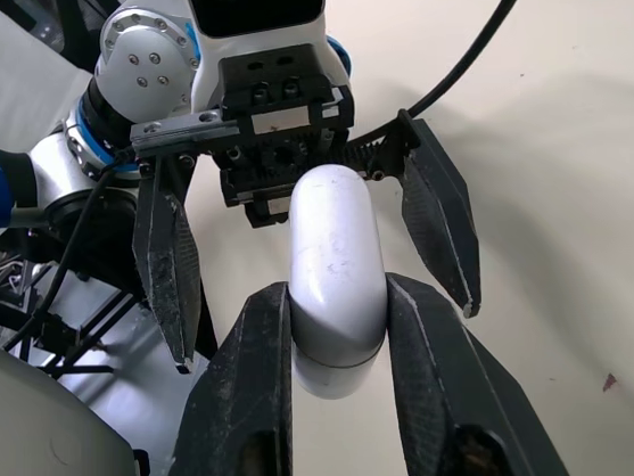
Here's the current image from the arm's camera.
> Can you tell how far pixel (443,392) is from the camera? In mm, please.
Roughly 62mm.
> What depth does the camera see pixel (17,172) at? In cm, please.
29.4cm, roughly.
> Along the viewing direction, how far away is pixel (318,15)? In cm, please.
It's about 14.4cm away.
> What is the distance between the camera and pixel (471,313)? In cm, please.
11.8cm, roughly.
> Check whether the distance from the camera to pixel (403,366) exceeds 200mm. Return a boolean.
false
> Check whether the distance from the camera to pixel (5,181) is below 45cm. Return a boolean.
true
